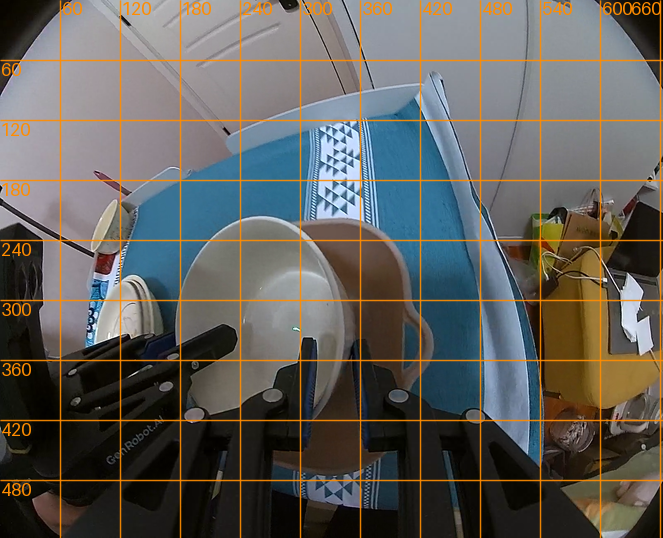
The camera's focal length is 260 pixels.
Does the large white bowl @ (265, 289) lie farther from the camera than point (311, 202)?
no
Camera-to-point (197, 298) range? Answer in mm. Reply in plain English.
Close to 145 mm.
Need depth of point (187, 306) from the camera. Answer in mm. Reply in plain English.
Depth: 143 mm.
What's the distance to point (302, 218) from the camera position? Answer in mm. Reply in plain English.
Point (302, 218) sits about 239 mm away.
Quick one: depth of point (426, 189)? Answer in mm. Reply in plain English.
Approximately 200 mm.
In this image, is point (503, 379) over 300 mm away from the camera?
no
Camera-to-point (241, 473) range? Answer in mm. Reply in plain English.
That's 43 mm.
